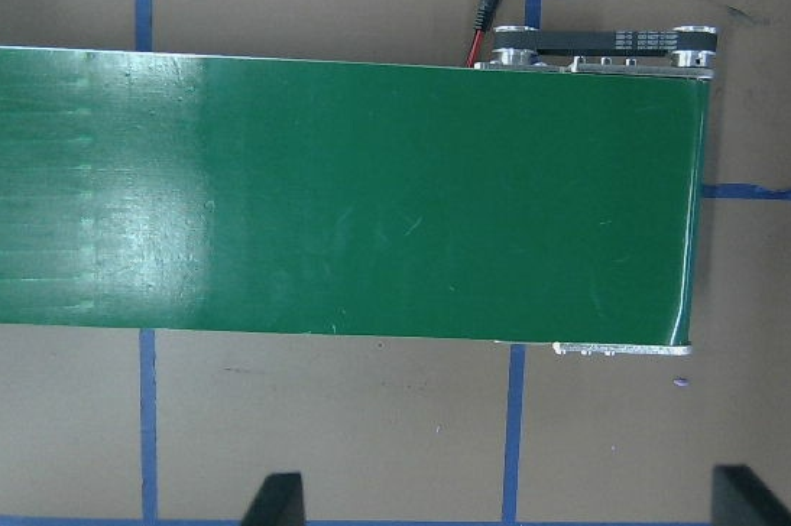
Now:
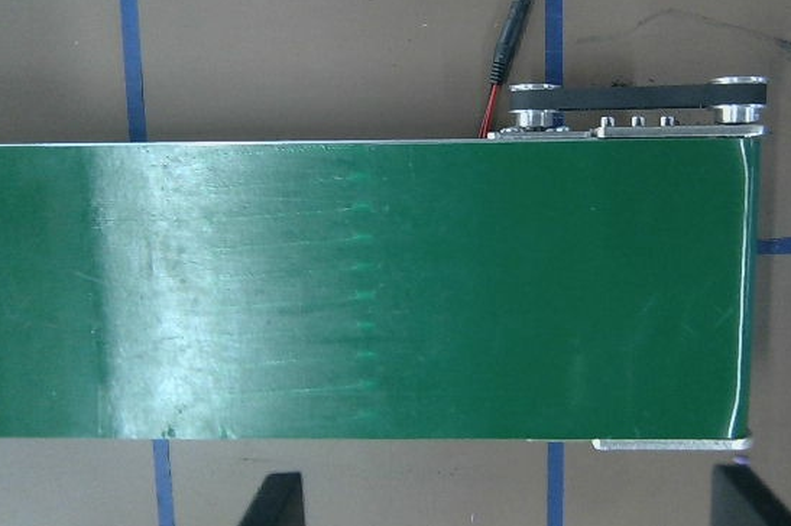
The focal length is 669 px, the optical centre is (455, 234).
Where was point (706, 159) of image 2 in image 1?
[662, 96]
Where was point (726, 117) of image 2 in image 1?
[682, 62]
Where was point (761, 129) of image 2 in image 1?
[711, 73]
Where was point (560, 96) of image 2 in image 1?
[538, 37]
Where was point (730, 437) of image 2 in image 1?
[673, 343]
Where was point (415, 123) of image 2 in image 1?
[405, 61]
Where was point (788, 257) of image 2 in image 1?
[729, 202]
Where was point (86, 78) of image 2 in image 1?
[98, 0]
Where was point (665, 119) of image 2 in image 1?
[630, 60]
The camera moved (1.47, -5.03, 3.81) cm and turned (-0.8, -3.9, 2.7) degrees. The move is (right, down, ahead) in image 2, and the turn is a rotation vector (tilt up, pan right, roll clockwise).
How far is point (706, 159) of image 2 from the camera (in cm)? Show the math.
Match in image 1: (662, 96)
Lens distortion: small
With the camera's turn undone = (662, 96) rotated by (0.8, 3.9, -2.7) degrees = (707, 72)
Disparity in y = 72 - 159 = -87 px
Pixels from centre = 72 - 234 = -162 px
Depth = (focal length · move down - pixels from centre · move ahead) / disparity = (669 · (-5.03) - (-162) · 3.81) / (-87) = (-3365.07 - (-617.22)) / (-87) = -2747.85 / (-87) = 31.6 cm
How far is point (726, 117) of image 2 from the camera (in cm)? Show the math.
Match in image 1: (682, 62)
Lens distortion: small
With the camera's turn undone = (682, 62) rotated by (0.8, 3.9, -2.7) degrees = (726, 36)
Disparity in y = 36 - 117 = -81 px
Pixels from centre = 36 - 234 = -198 px
Depth = (focal length · move down - pixels from centre · move ahead) / disparity = (669 · (-5.03) - (-198) · 3.81) / (-81) = (-3365.07 - (-754.38)) / (-81) = -2610.69 / (-81) = 32.2 cm
